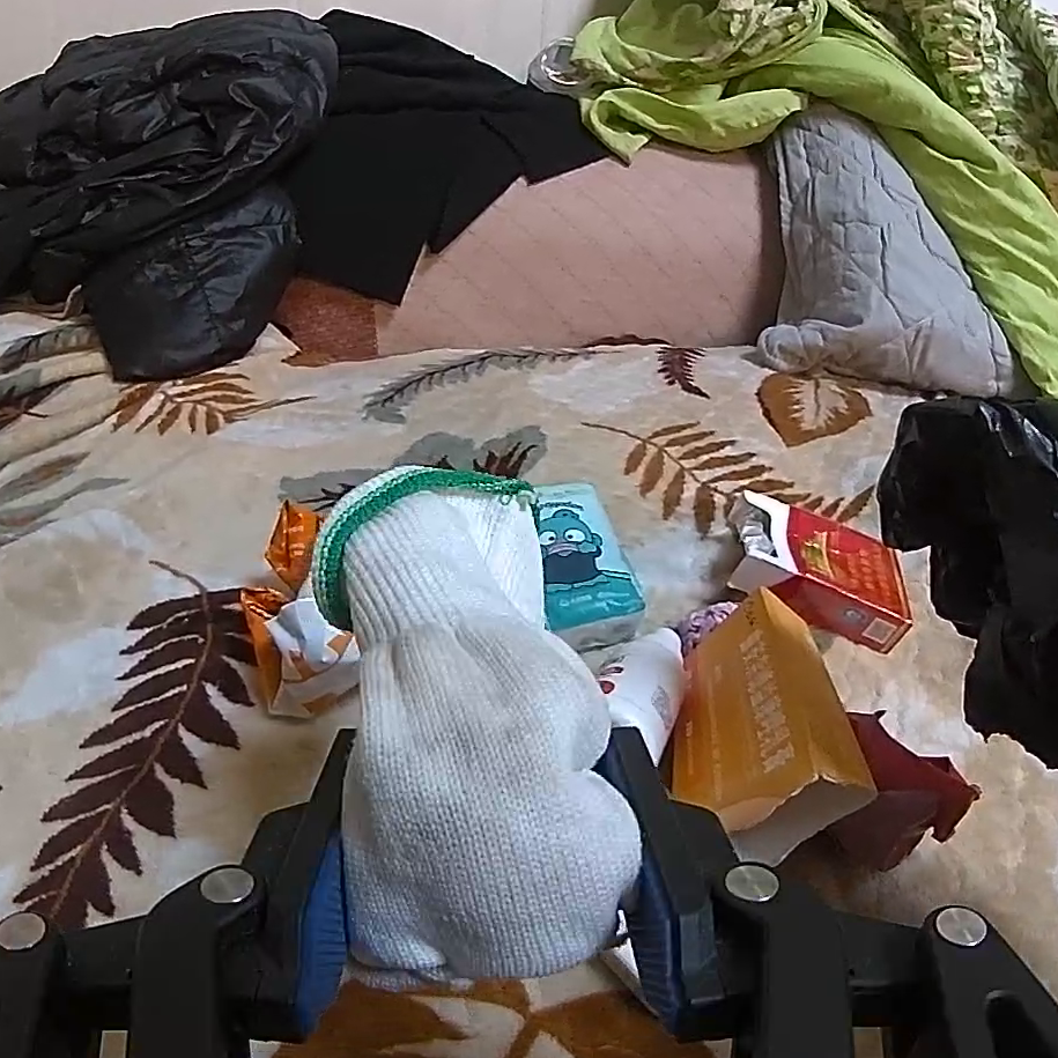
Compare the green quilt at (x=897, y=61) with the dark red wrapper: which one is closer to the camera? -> dark red wrapper
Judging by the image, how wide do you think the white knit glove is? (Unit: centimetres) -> 3.5
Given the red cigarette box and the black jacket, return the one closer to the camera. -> red cigarette box
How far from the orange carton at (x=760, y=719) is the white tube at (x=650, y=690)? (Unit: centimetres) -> 3.4
